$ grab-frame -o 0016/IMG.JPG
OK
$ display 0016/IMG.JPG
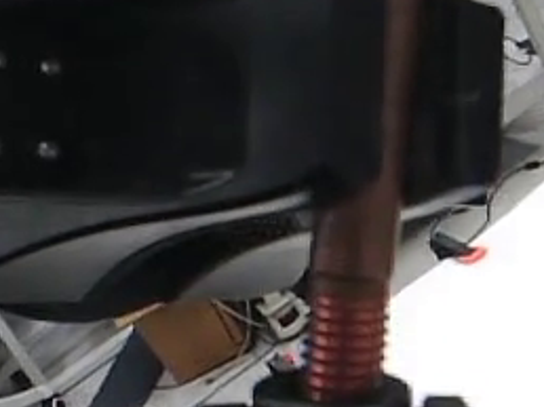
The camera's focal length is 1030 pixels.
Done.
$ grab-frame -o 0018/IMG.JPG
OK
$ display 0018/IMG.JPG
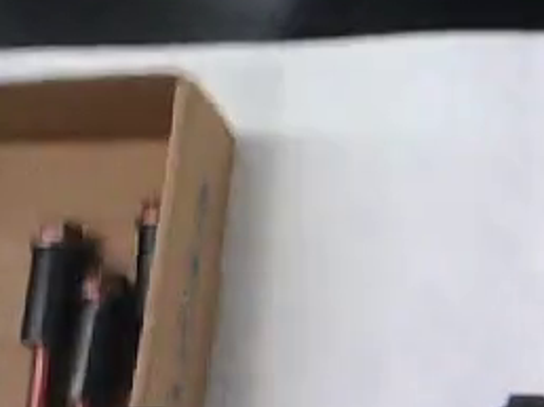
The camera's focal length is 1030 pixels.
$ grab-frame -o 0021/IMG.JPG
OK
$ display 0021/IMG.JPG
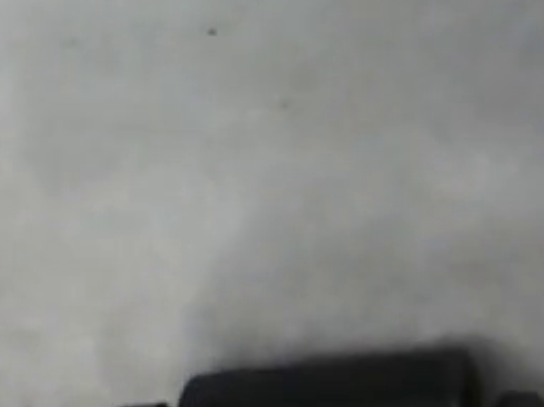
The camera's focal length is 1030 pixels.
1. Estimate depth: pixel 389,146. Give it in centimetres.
Roughly 11.4 centimetres
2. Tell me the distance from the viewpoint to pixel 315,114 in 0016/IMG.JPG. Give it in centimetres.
Roughly 10.7 centimetres
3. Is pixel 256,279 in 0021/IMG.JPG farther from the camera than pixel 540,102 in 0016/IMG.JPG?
No
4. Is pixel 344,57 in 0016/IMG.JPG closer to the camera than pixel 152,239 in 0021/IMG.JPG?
Yes
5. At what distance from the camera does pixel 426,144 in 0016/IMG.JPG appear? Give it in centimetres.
Roughly 10.8 centimetres
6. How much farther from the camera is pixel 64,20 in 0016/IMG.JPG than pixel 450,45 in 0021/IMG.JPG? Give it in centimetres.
2.7 centimetres
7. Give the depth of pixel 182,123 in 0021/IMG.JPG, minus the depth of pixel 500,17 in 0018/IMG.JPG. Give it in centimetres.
-24.7 centimetres
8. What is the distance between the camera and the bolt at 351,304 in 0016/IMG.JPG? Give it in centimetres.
Roughly 10.6 centimetres
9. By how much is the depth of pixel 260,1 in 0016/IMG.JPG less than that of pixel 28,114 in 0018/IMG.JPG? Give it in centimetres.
27.5 centimetres
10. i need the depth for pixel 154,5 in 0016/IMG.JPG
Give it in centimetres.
Roughly 12.6 centimetres
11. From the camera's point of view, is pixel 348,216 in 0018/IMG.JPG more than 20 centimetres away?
Yes
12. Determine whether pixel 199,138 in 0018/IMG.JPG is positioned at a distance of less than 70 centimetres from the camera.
Yes
